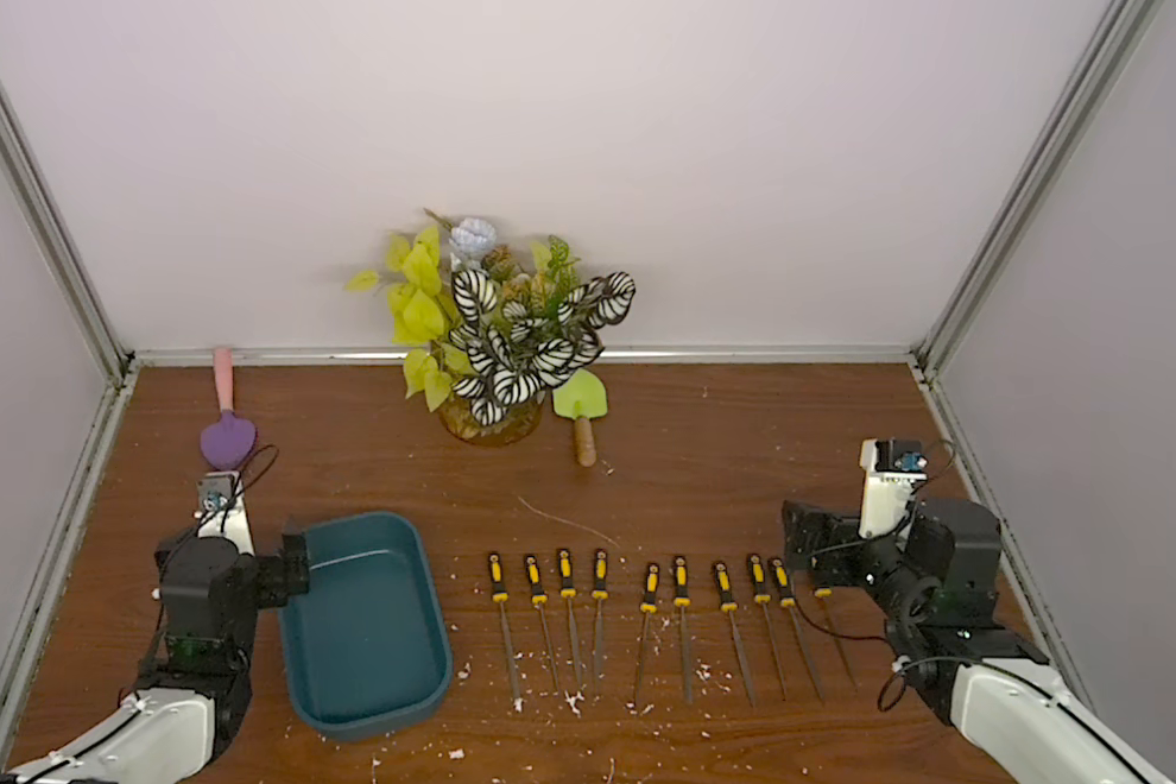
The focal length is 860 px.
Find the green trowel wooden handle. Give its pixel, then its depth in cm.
(585, 399), 119.3 cm
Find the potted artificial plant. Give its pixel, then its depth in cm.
(485, 330), 90.1 cm
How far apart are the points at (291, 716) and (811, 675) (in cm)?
55.0
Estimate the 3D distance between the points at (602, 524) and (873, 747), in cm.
37.4
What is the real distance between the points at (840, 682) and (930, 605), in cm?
30.1
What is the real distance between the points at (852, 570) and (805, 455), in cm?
36.5
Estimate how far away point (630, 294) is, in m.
0.989
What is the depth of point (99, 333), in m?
1.211
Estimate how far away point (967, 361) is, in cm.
121.6
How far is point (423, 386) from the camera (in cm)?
95.3
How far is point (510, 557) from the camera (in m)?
1.020
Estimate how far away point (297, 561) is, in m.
0.842
